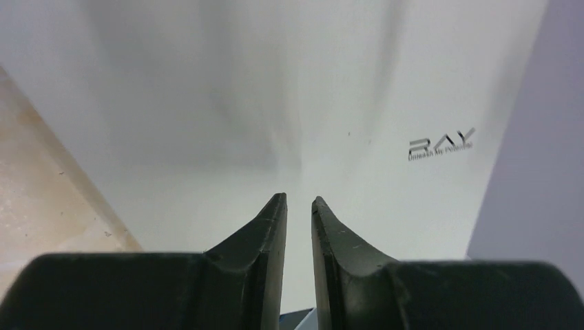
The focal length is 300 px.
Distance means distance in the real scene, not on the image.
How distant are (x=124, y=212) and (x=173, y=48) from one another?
11.2 cm

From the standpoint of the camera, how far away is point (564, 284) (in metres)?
0.032

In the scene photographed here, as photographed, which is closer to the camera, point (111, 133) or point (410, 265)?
point (410, 265)

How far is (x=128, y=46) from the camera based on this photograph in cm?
13.7

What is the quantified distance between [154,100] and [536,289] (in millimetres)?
163

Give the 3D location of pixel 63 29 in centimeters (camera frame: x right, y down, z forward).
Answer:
(-10.3, -6.0, 12.9)

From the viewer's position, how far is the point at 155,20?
0.437 feet

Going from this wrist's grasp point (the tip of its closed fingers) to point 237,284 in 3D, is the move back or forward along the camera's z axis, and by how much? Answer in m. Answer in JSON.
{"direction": "back", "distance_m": 0.106}

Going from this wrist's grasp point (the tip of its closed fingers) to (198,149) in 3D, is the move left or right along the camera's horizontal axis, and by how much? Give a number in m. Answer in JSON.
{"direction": "left", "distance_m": 0.056}

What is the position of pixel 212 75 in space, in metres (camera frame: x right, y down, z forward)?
(-0.042, -0.045, 0.147)

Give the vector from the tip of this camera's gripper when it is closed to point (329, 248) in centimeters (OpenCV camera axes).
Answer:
(0.9, 0.4, -6.7)

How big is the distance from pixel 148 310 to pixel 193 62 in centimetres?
13.5

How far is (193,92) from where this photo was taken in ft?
0.496

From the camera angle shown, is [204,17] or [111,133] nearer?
[204,17]

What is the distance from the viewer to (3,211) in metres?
0.146

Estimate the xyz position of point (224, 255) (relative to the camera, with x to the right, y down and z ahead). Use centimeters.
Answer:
(-1.9, 2.3, 7.6)

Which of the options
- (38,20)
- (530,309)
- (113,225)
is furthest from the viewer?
(113,225)

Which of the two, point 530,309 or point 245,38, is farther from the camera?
point 245,38

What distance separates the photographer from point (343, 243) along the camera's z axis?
0.282 ft

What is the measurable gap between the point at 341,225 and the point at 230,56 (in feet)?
0.316

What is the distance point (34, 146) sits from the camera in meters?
0.147

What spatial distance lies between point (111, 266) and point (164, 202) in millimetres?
170

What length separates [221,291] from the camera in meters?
0.042

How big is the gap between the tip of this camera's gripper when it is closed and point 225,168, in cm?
5.4

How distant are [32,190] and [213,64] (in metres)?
0.115

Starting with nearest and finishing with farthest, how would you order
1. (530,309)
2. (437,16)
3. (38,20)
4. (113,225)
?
(530,309) < (38,20) < (437,16) < (113,225)

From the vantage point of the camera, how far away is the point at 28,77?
0.135m
